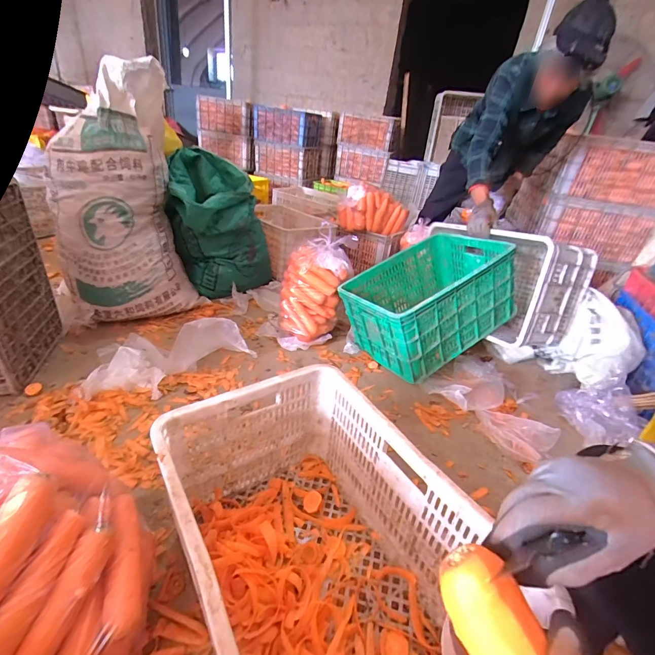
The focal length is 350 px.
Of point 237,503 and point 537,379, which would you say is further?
point 537,379

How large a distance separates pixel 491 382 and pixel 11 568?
1166 millimetres

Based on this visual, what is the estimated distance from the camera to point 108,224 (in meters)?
1.112

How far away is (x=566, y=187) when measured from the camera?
5.558ft

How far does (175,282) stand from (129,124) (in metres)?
0.520

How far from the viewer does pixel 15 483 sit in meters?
0.460

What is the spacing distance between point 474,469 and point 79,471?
33.06 inches

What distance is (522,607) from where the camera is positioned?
8.26 inches

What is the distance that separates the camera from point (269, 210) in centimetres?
202.5

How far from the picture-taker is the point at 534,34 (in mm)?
1707

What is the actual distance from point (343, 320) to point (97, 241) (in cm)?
89.6

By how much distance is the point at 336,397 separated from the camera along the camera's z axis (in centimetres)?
72.8

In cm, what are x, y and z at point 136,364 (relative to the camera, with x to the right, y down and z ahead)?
(-53.9, 10.5, 100.0)

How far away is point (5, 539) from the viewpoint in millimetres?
433

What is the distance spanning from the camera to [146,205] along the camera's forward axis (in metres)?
1.201

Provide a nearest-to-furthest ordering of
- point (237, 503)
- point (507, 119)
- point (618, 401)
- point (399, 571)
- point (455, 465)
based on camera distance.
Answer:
point (399, 571), point (237, 503), point (455, 465), point (618, 401), point (507, 119)

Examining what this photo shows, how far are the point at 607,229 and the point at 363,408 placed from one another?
1.750 m

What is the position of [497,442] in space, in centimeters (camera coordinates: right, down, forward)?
(45.8, 31.1, 95.7)

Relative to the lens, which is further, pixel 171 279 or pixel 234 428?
pixel 171 279

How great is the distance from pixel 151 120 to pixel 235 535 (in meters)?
1.218

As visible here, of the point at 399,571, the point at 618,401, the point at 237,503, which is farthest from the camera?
the point at 618,401

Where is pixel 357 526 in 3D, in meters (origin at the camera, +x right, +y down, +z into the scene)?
(0.060, 0.404, 0.720)

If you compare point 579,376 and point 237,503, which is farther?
point 579,376
